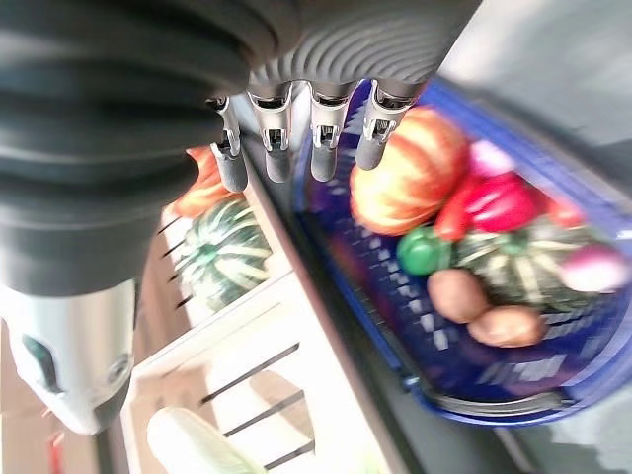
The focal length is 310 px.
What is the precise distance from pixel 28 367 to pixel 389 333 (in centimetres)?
46.9

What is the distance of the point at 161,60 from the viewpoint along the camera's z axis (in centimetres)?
4.8

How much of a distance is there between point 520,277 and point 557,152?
26.3 cm

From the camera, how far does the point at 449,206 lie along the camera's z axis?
516 mm

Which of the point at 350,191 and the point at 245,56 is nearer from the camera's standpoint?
the point at 245,56

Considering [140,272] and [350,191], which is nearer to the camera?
[140,272]

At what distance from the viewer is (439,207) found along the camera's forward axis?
53.1 cm

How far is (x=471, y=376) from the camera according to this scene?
1.424ft

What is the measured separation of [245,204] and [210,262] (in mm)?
122

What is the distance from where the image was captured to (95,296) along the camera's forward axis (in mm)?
61

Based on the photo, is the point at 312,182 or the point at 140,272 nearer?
the point at 140,272

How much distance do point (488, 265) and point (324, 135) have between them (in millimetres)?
469

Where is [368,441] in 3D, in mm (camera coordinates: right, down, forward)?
(87, 237, 398)

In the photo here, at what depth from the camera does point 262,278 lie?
0.54m

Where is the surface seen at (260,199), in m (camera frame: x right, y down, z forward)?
(-0.072, -0.097, 0.570)

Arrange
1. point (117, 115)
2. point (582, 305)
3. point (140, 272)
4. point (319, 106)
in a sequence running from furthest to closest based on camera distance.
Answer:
1. point (582, 305)
2. point (319, 106)
3. point (140, 272)
4. point (117, 115)

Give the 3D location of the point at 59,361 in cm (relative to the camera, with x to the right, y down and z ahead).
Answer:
(-4.9, 2.2, 6.4)

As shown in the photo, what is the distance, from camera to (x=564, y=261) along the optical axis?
16.84 inches

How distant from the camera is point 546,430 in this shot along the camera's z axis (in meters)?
0.66

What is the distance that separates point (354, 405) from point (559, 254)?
365mm

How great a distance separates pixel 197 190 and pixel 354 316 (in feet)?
1.26

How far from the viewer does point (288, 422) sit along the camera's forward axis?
0.58 meters

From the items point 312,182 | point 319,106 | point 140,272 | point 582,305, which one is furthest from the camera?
point 312,182
